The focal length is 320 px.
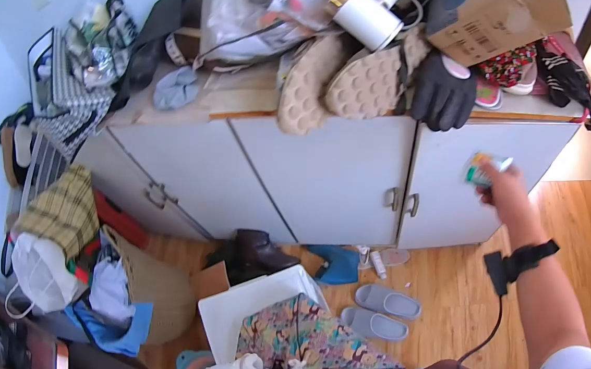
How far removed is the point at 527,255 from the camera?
13.65 inches

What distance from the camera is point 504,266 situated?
370mm

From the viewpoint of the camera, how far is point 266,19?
0.525 metres

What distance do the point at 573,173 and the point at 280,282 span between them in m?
1.484

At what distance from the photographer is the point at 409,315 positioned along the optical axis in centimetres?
110.2

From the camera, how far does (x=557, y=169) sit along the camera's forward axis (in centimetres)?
120.7

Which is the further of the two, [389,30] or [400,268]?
[400,268]

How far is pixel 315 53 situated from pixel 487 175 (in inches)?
14.01

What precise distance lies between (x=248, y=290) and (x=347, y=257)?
1.460 feet

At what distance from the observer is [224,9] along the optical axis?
530mm

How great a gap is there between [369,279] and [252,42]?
0.999 meters

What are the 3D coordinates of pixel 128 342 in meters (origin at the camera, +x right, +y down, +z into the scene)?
(-0.602, 0.530, 0.888)

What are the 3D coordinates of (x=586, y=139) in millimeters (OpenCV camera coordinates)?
(1581, -225, 1212)

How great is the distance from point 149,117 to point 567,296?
33.03 inches

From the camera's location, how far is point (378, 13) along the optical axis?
19.55 inches

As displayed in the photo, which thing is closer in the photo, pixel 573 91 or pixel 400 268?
pixel 573 91

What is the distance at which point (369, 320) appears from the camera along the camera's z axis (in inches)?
43.00

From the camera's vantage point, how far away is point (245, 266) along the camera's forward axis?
1198 millimetres

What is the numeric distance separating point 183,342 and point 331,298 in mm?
694

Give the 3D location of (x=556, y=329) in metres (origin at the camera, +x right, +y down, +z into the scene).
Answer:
(0.300, 0.191, 0.263)
